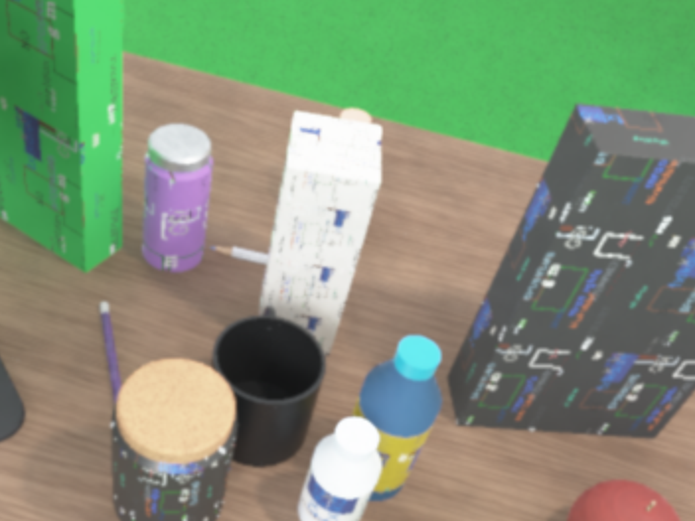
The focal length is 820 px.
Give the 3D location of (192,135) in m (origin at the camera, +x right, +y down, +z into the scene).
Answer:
(-0.140, -0.113, 0.738)

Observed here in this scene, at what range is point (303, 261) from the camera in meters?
0.684

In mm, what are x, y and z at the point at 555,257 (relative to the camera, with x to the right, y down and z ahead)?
(147, -2, 598)

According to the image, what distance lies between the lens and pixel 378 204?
37.28 inches

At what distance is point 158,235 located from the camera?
0.766 meters

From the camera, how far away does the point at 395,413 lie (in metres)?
0.588

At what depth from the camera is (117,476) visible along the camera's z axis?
1.831 feet

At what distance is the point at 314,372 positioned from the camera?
0.666m

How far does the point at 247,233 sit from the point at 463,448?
31.9 centimetres

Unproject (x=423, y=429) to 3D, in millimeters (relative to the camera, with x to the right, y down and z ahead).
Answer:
(56, 124, 602)

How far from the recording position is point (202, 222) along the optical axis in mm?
774

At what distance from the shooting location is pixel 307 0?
2.655 m

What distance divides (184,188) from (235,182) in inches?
7.88

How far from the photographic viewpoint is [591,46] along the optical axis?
278.4 cm
